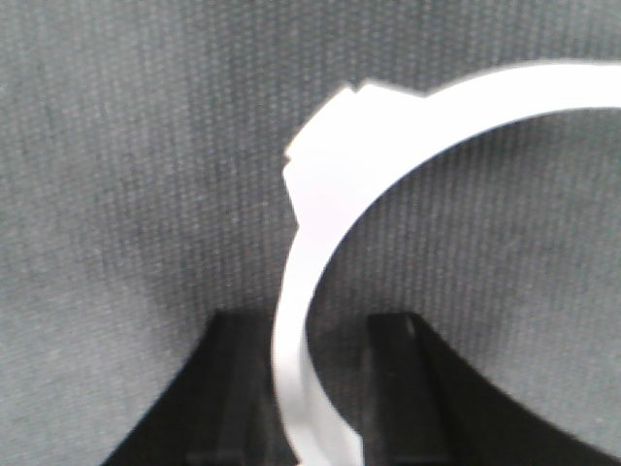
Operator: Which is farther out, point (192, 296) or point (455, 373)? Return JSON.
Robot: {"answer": "point (192, 296)"}
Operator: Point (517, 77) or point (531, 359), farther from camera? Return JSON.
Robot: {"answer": "point (531, 359)"}
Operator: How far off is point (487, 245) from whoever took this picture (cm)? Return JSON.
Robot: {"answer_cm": 11.1}
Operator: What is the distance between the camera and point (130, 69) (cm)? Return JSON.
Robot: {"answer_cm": 10.2}
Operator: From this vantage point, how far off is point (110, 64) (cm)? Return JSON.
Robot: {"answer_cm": 10.2}
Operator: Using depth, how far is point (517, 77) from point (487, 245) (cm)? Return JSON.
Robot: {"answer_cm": 4.2}
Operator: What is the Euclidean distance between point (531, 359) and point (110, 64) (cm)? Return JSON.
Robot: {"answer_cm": 11.9}
